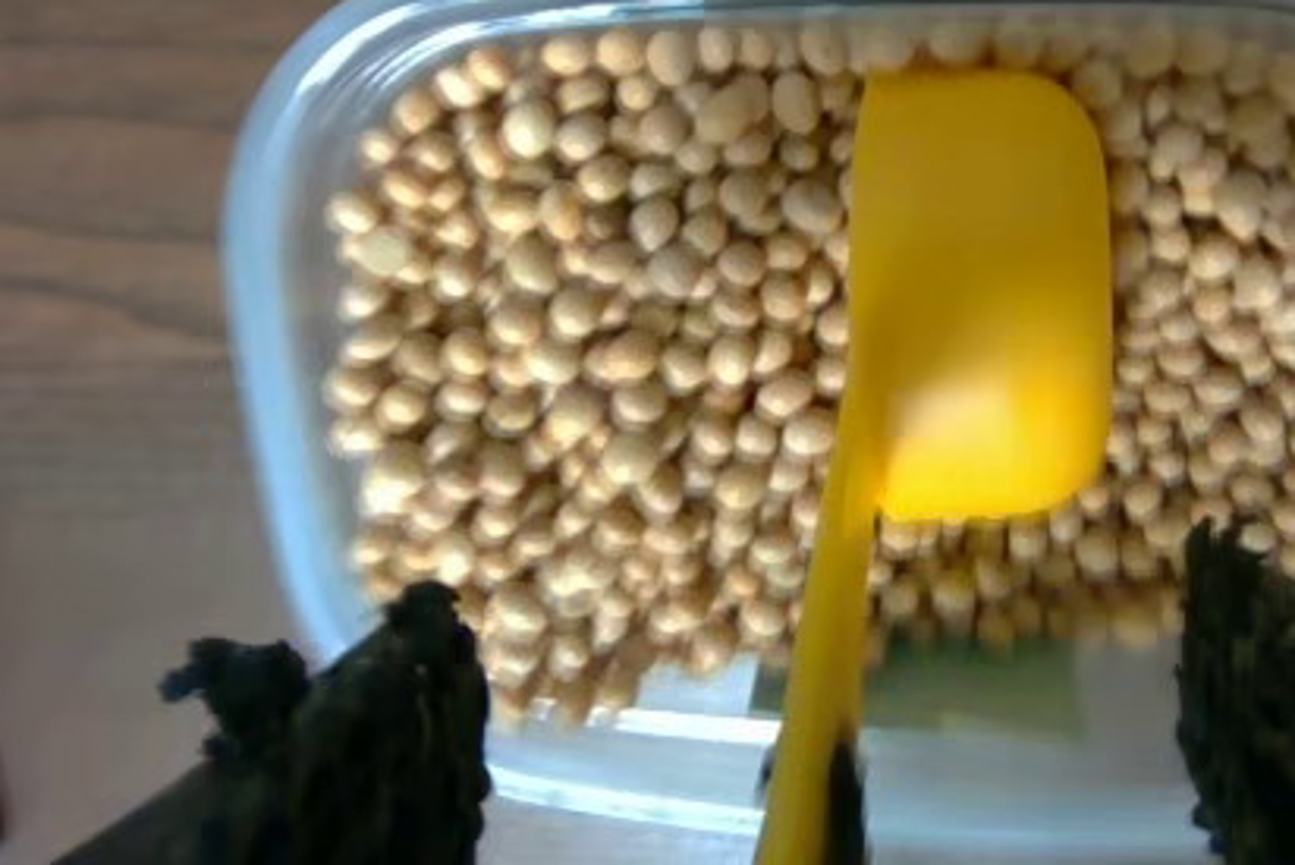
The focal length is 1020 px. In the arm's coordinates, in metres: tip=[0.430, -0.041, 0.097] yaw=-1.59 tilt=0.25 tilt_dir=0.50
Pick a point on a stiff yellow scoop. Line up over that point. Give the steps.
Stiff yellow scoop: at (975, 410)
Spot straight below the gripper: (839, 477)
Error right in the picture ≈ 0.017 m
Error up in the picture ≈ 0.015 m
Picture right, in the arm's axes = (cos(yaw), sin(yaw)) = (cos(-1.59), sin(-1.59)) = (-0.019, -1.000)
Picture up, in the arm's axes = (-sin(yaw), cos(yaw)) = (1.000, -0.019)
Move = error right × picture right + error up × picture up = 0.017 × (-0.019, -1.000) + 0.015 × (1.000, -0.019) = (0.015, -0.017) m
Goal = tip + move = (0.430, -0.041) + (0.015, -0.017) = (0.445, -0.058) m
Length of the move = √(0.015² + (-0.017)²) = 0.023 m
Lined up before the move (within 0.02 m)? 0.023 ≥ 0.02, so no
